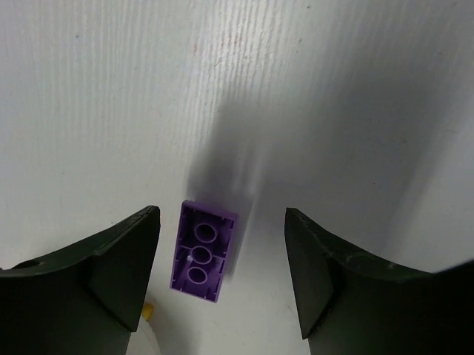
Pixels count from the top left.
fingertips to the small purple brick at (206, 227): 25 mm
